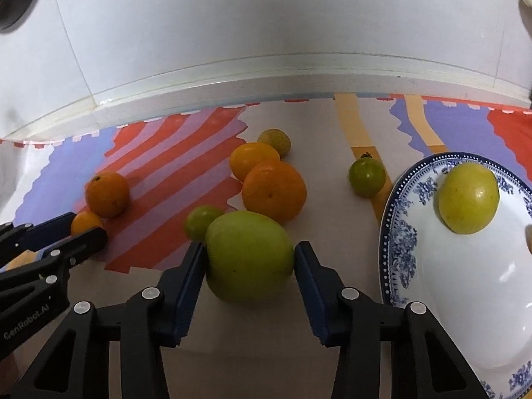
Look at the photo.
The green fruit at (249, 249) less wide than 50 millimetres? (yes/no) yes
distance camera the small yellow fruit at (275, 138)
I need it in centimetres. 19.4 centimetres
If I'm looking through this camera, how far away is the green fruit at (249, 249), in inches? 4.0 inches
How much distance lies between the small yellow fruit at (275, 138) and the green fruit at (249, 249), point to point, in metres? 0.115 metres
